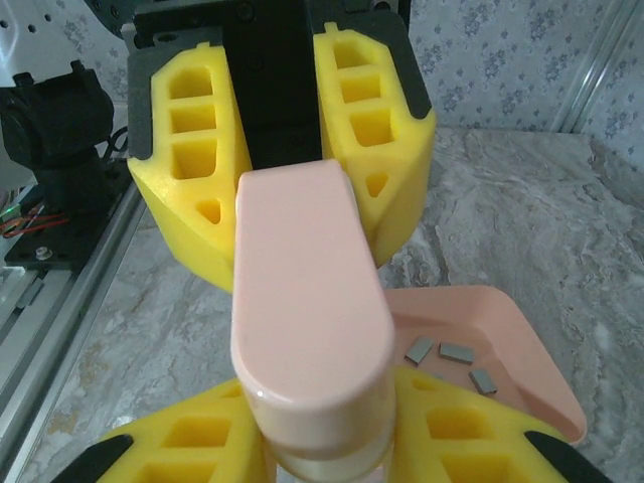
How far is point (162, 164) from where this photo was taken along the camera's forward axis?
9.0 centimetres

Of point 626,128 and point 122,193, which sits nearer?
point 122,193

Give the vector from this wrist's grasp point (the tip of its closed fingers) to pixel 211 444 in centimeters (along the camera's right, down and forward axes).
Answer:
(-2.2, 0.2, -2.1)

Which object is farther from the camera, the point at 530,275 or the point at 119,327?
the point at 530,275

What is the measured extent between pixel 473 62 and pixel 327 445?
759 millimetres

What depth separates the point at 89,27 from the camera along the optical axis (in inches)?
23.66

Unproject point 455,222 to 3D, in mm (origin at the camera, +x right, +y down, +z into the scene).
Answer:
(158, -23, 472)

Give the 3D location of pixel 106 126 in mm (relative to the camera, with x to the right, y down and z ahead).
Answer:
(-214, -114, 384)

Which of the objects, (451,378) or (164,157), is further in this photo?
(451,378)

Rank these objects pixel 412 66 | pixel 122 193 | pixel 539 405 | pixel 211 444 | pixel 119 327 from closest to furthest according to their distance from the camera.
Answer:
pixel 211 444
pixel 412 66
pixel 539 405
pixel 119 327
pixel 122 193

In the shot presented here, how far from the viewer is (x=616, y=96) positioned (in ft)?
2.184

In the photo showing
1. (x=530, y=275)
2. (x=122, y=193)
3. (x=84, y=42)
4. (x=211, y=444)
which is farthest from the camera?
(x=84, y=42)

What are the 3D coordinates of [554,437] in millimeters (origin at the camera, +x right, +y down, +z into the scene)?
(37, 31, 61)

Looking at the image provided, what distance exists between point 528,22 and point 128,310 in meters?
0.727

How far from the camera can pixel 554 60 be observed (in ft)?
2.246

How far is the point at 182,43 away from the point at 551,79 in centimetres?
78.8

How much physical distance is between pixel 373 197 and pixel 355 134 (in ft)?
0.068

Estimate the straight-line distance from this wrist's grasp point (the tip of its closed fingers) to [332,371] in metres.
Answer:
0.051

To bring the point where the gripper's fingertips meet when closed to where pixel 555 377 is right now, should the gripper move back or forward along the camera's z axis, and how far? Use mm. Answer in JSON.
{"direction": "forward", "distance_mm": 177}

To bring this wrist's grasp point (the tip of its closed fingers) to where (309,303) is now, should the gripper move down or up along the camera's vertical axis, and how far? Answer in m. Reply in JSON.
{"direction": "up", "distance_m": 0.027}

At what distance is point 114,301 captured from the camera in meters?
0.346

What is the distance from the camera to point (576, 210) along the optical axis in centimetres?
50.9

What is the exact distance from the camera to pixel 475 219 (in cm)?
48.0

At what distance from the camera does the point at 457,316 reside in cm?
34.5

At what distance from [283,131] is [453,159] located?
50.2 centimetres

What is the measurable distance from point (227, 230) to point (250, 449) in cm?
4.2

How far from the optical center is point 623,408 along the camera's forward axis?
0.990ft
